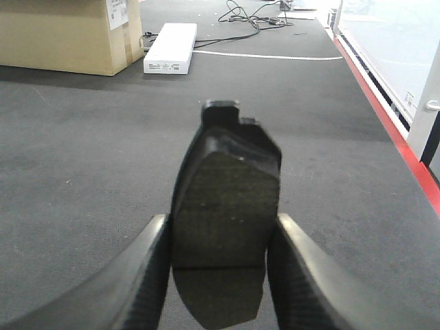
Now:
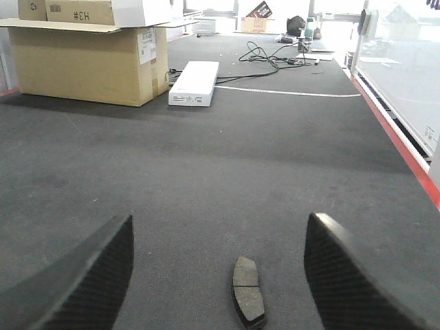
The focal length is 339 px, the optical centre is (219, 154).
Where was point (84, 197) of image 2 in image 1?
[55, 179]
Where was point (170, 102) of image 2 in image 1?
[145, 70]
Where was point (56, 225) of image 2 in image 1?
[26, 211]
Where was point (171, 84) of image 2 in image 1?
[146, 49]
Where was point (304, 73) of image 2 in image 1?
[286, 35]
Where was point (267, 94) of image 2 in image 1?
[248, 59]
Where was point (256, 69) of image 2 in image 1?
[237, 30]
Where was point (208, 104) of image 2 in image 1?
[186, 72]
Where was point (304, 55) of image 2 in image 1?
[285, 14]
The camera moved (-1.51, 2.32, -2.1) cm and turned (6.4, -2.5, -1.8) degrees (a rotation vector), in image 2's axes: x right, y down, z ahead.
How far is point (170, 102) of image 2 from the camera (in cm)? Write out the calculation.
In image 1: (145, 70)
Lens distortion: small
Without the rotation = (145, 70) rotated by (-6.4, 2.5, 1.8) degrees = (164, 108)
Parallax in x = 164 - 170 = -6 px, too small to triangulate
Depth ~ 113.9 cm
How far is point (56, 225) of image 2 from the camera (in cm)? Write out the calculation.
In image 1: (26, 211)
Lens distortion: small
Without the rotation = (26, 211) rotated by (-6.4, 2.5, 1.8) degrees = (39, 243)
Parallax in y = 243 - 225 = 18 px
Pixels from centre = 243 - 154 = 89 px
Depth = (focal length * move down - pixels from centre * move ahead) / parallax = (339 * 2.32 - 89 * (-2.1)) / 18 = (786.48 - (-186.9)) / 18 = 973.38 / 18 = 54.1 cm
